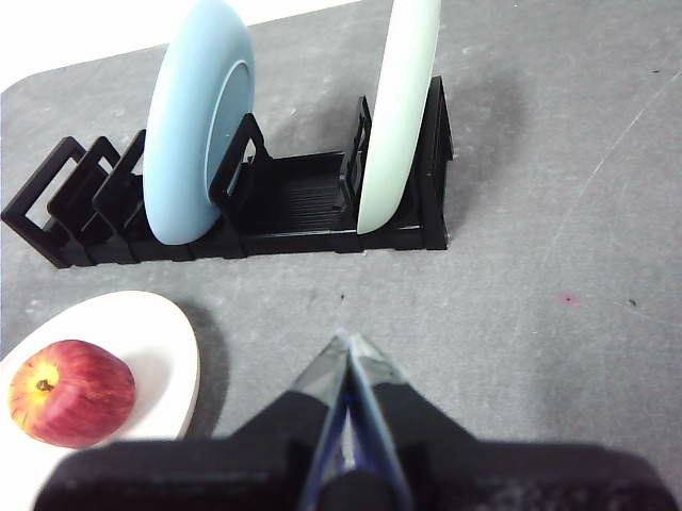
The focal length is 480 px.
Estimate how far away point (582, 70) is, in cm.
47.2
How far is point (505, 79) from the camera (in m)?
0.501
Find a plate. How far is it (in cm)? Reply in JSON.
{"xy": [135, 325], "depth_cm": 41.1}
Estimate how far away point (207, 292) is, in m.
0.431
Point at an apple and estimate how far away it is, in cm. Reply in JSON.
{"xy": [71, 393], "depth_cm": 31.4}
